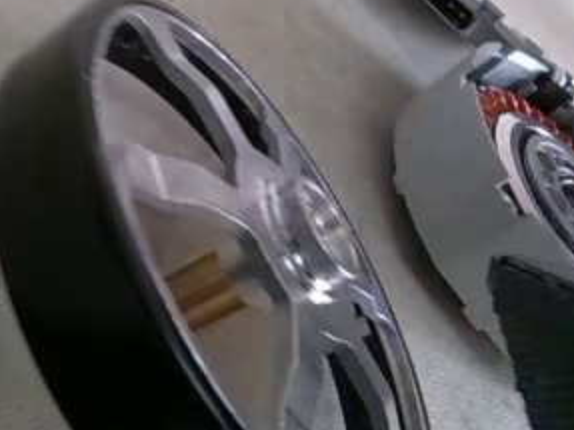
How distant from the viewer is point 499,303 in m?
0.108

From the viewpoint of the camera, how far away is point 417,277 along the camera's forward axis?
193 mm

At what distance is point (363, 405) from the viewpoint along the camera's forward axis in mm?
121

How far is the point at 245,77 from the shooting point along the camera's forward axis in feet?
0.450

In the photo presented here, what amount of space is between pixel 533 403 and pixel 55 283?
2.29 inches

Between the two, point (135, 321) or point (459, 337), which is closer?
point (135, 321)

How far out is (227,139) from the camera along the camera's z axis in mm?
121

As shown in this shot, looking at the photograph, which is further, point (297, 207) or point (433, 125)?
point (433, 125)

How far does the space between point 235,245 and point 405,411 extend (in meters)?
0.039

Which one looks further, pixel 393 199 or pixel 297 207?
pixel 393 199

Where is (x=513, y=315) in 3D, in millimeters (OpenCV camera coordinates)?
(28, 13, 104)

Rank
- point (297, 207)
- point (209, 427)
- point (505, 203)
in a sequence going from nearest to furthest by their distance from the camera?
1. point (209, 427)
2. point (297, 207)
3. point (505, 203)

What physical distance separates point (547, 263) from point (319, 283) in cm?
3.3

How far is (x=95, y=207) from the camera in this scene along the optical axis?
77mm

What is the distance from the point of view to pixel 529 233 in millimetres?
182

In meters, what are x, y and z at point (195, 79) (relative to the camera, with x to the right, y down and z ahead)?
(-0.014, -0.020, 0.118)

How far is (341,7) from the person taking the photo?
238 mm

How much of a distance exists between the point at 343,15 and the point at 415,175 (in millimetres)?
66

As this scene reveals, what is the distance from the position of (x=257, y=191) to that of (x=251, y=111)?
0.061 feet

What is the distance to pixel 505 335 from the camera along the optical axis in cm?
10.6

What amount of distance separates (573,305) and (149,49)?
0.210 ft

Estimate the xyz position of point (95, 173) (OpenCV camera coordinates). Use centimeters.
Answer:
(-2.0, -0.4, 7.9)

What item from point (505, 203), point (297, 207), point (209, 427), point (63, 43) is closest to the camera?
point (209, 427)
